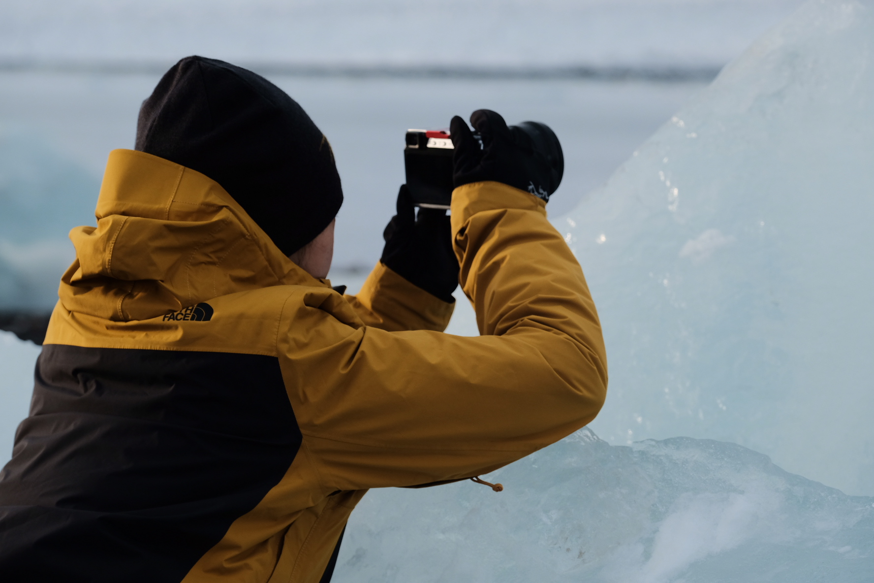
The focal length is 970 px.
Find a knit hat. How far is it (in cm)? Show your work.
Pixel: (245, 146)
Endpoints: (161, 80), (334, 216)
Apparent size = sqrt((334 - 161)**2 + (216 - 80)**2) = 220 px
Actual size ~ 19.9 cm
Depth = focal length * actual size / apparent size = 970 * 19.9 / 220 = 87.7 cm
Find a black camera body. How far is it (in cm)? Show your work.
Pixel: (429, 168)
Endpoints: (425, 129), (433, 208)
Apparent size = sqrt((433 - 425)**2 + (208 - 129)**2) = 79 px
Actual size ~ 9.2 cm
Depth = focal length * actual size / apparent size = 970 * 9.2 / 79 = 113.0 cm
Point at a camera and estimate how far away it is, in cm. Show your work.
Pixel: (440, 162)
Endpoints: (407, 169), (563, 155)
Apparent size = sqrt((563 - 407)**2 + (169 - 155)**2) = 157 px
Actual size ~ 17.7 cm
Depth = focal length * actual size / apparent size = 970 * 17.7 / 157 = 109.4 cm
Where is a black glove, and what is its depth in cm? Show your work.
Pixel: (421, 248)
Endpoints: (397, 192), (449, 303)
Apparent size = sqrt((449 - 397)**2 + (303 - 192)**2) = 123 px
Actual size ~ 14.6 cm
Depth = focal length * actual size / apparent size = 970 * 14.6 / 123 = 115.1 cm
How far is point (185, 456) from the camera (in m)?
0.819
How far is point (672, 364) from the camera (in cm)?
147.8
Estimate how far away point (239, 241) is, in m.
0.860
